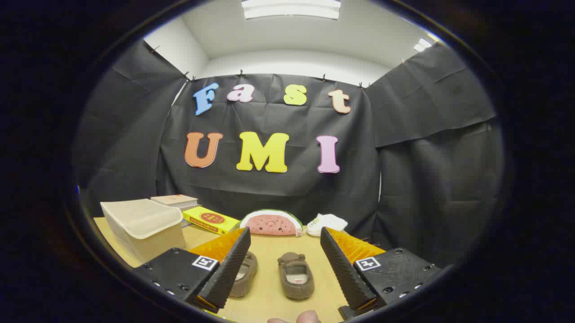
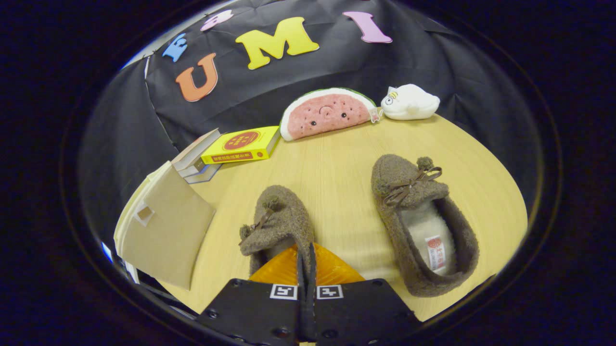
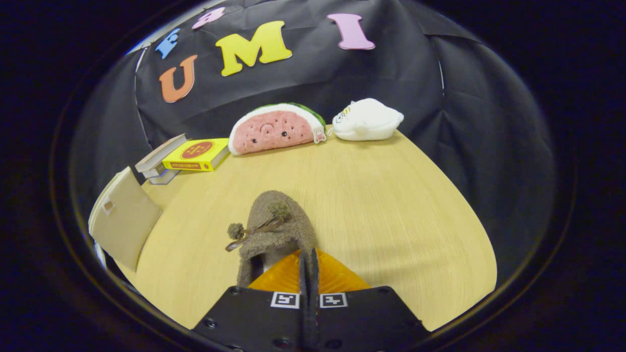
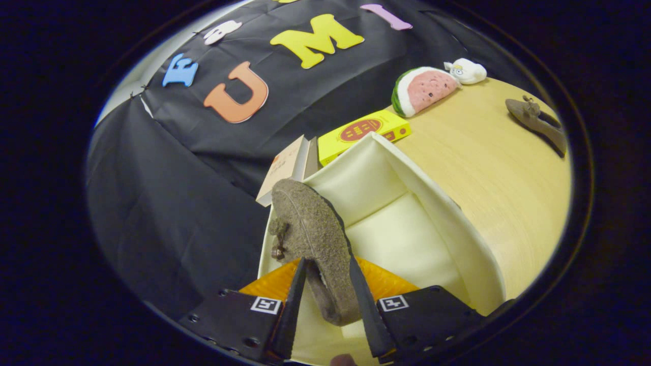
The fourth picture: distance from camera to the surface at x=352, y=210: 27.4 cm
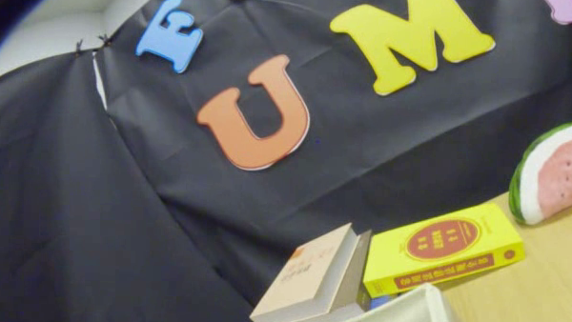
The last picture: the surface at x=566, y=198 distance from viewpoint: 35.5 cm
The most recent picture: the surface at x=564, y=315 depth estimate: 20.0 cm
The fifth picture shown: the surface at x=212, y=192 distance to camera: 96.9 cm
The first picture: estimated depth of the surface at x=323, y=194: 97.7 cm
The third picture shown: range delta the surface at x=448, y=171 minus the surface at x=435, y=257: 48.6 cm
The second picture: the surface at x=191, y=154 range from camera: 46.0 cm
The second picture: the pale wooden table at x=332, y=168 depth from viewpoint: 33.3 cm
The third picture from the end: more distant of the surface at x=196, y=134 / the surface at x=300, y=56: the surface at x=196, y=134
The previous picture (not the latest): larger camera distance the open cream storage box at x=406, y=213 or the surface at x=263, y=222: the surface at x=263, y=222
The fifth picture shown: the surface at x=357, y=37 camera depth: 76.5 cm
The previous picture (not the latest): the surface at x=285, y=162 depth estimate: 49.7 cm
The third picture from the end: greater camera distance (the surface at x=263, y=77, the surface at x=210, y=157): the surface at x=263, y=77
